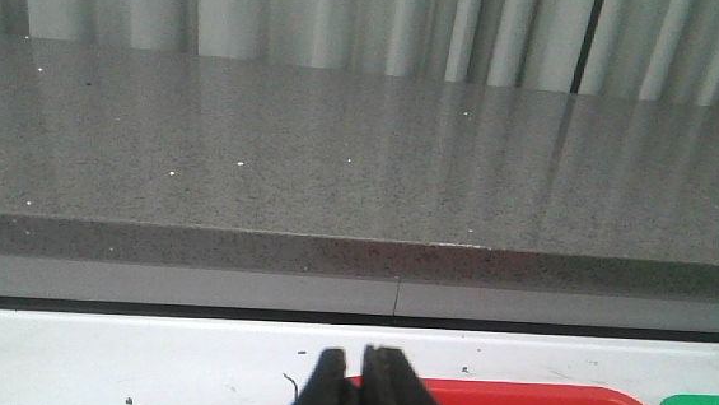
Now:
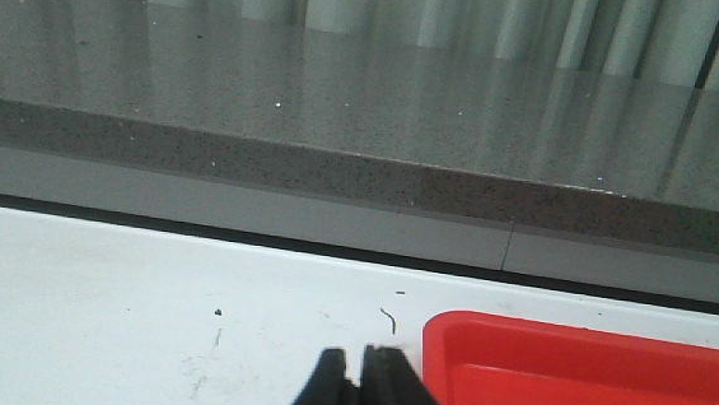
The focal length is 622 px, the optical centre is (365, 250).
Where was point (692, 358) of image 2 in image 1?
[548, 397]
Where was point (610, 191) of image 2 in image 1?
[478, 245]
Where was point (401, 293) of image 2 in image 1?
[302, 353]
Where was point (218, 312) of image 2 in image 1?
[129, 401]
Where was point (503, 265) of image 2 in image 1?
[394, 310]
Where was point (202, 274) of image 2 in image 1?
[111, 359]
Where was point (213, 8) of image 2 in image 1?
[101, 38]
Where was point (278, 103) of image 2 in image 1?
[172, 172]
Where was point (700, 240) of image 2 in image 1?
[558, 278]
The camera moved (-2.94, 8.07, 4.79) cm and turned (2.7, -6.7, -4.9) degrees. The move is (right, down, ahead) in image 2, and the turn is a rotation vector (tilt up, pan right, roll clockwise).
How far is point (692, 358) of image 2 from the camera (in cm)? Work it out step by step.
In image 1: (548, 397)
Lens distortion: small
Corrected for the turn = (548, 397) rotated by (-2.7, 6.7, 4.9) degrees = (618, 454)
Shift in y = 454 - 358 = 96 px
Pixels from centre = 454 - 250 = 204 px
Depth = (focal length × move down - pixels from centre × move ahead) / shift = (622 × 8.07 - 204 × 4.79) / 96 = (5019.54 - 977.16) / 96 = 4042.38 / 96 = 42.1 cm
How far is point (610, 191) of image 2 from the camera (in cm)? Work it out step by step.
In image 1: (478, 245)
Lens distortion: small
Corrected for the turn = (478, 245) rotated by (-2.7, 6.7, 4.9) degrees = (554, 288)
Shift in y = 288 - 191 = 97 px
Pixels from centre = 288 - 250 = 38 px
Depth = (focal length × move down - pixels from centre × move ahead) / shift = (622 × 8.07 - 38 × 4.79) / 97 = (5019.54 - 182.02) / 97 = 4837.52 / 97 = 49.9 cm
